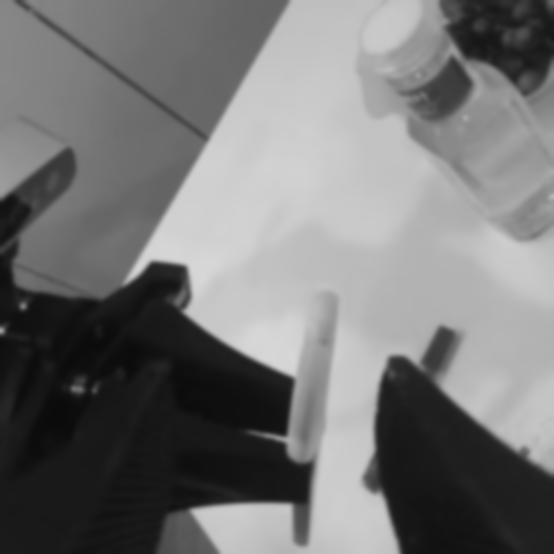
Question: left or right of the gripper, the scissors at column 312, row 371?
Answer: right

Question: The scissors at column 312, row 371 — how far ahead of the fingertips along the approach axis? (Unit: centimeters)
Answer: about 2.4cm

